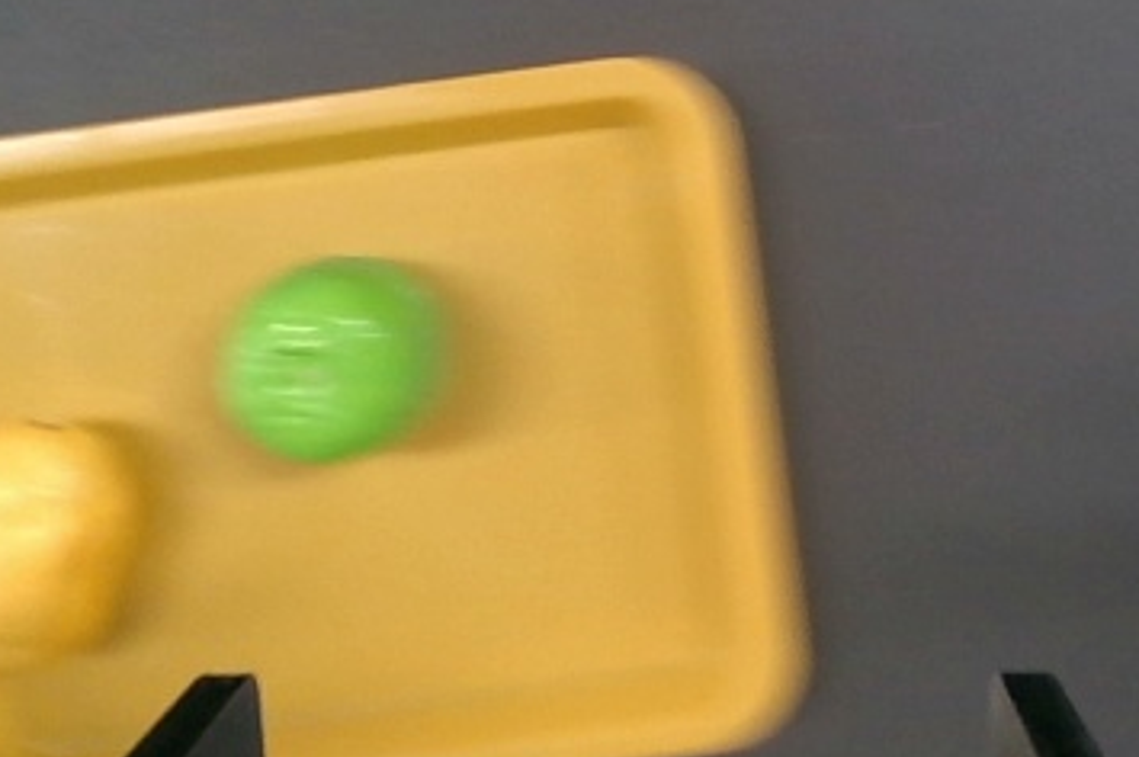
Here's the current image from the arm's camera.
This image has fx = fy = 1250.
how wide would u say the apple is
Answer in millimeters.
80 millimetres

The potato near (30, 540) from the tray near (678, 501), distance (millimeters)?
234 millimetres

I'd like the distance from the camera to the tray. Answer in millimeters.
489 millimetres

